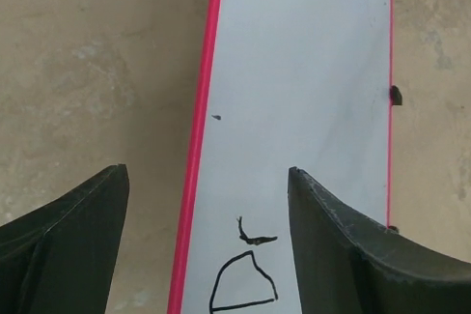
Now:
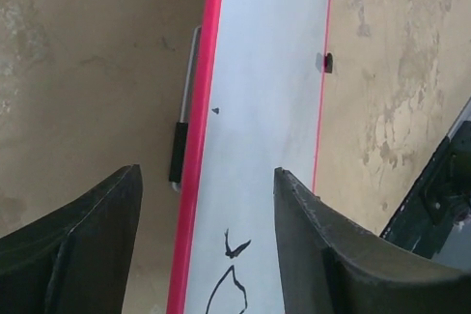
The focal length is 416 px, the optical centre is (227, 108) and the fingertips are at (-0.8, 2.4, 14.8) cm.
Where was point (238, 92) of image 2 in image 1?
[247, 104]
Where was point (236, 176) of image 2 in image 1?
[249, 177]
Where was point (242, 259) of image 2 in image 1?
[266, 251]
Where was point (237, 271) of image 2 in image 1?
[260, 259]
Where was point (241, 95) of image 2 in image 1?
[251, 106]
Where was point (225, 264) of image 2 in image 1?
[239, 246]
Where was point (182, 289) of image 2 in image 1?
[183, 266]
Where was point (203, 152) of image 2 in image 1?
[201, 151]
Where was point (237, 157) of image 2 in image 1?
[246, 160]
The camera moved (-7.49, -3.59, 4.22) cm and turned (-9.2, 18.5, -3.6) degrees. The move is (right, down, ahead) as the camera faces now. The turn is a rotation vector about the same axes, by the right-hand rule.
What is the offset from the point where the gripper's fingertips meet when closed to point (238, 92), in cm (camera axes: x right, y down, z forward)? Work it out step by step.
In image 1: (247, 104)
Lens distortion: small
With the camera's turn undone = (247, 104) rotated by (9.2, -18.5, 3.6) degrees = (111, 31)
Disparity in x = 111 - 238 = -127 px
Pixels from centre = 111 - 227 = -116 px
Depth = (focal length * move right - pixels from centre * move ahead) / disparity = (416 * (-7.49) - (-116) * 4.22) / (-127) = (-3115.84 - (-489.52)) / (-127) = -2626.32 / (-127) = 20.7 cm
Right of the camera = (x - centre x) * depth / focal length = (238 - 227) * 20.7 / 416 = 0.5 cm
Down from the camera = (y - centre y) * depth / focal length = (92 - 108) * 20.7 / 416 = -0.8 cm
From the fingertips = (right, down, depth) - fingertips = (0.5, -0.8, 20.7) - (-0.8, 2.4, 14.8) = (1.3, -3.2, 5.9) cm
Between the fingers? no
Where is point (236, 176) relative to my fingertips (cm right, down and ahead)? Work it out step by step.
In image 1: (249, 177)
Lens distortion: small
With the camera's turn undone = (249, 177) rotated by (9.2, -18.5, 3.6) degrees = (110, 107)
Disparity in x = 110 - 236 = -126 px
Pixels from centre = 110 - 227 = -117 px
Depth = (focal length * move right - pixels from centre * move ahead) / disparity = (416 * (-7.49) - (-117) * 4.22) / (-126) = (-3115.84 - (-493.74)) / (-126) = -2622.1 / (-126) = 20.8 cm
Right of the camera = (x - centre x) * depth / focal length = (236 - 227) * 20.8 / 416 = 0.5 cm
Down from the camera = (y - centre y) * depth / focal length = (176 - 108) * 20.8 / 416 = 3.4 cm
From the fingertips = (right, down, depth) - fingertips = (0.5, 3.4, 20.8) - (-0.8, 2.4, 14.8) = (1.3, 1.0, 6.0) cm
Between the fingers? no
